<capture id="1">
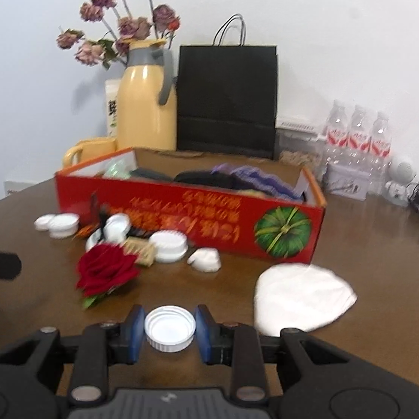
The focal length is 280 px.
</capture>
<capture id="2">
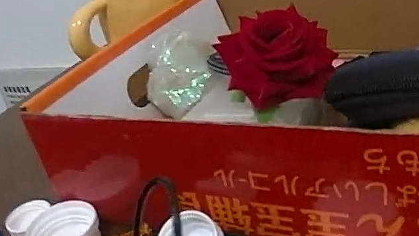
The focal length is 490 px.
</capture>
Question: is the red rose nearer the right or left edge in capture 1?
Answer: Left.

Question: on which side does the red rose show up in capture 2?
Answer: Right.

